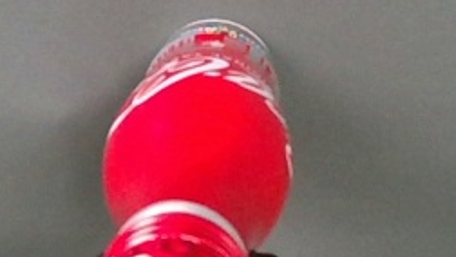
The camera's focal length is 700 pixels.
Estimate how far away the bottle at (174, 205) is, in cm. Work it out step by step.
Real size ~ 4.0 cm
Opposite edges: (107, 199), (278, 215)
Size in the image = sqrt((278 - 107)**2 + (215 - 199)**2) = 172 px
Distance from the camera = focal length * real size / size in the image = 700 * 4.0 / 172 = 16.3 cm
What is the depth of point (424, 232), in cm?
31.2
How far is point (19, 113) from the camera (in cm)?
29.6
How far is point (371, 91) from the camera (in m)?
0.298
